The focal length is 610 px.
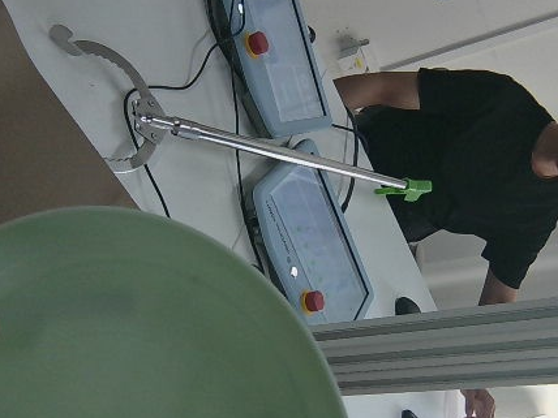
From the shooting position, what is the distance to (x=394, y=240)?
1.276 metres

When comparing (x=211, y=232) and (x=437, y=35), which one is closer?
(x=211, y=232)

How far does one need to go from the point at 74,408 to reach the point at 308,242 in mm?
678

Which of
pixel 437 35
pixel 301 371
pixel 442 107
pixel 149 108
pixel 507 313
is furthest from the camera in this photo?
pixel 437 35

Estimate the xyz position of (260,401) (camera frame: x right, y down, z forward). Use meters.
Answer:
(-0.006, 0.064, 0.200)

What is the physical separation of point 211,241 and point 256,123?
688mm

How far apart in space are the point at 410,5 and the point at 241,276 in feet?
7.449

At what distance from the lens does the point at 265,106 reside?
840mm

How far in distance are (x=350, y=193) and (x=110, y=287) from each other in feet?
2.899

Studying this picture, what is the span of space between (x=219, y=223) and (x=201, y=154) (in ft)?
0.285

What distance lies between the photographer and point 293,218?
2.821 feet

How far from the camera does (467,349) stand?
1.418 ft

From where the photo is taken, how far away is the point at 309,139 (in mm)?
944

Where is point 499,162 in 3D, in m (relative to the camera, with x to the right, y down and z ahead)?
(0.498, -0.106, 1.353)

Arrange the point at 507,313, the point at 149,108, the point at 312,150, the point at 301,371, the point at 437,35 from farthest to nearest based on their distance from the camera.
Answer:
the point at 437,35
the point at 312,150
the point at 149,108
the point at 507,313
the point at 301,371

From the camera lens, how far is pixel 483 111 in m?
1.372

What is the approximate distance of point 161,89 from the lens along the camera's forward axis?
712mm

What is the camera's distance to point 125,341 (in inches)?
8.46

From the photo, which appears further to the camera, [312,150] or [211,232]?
[312,150]

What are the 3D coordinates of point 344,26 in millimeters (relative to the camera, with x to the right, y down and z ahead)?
(259, -714, 2404)

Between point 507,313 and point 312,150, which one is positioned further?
point 312,150

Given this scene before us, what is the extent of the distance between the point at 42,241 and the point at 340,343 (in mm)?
313

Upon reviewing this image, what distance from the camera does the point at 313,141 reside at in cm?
95.5
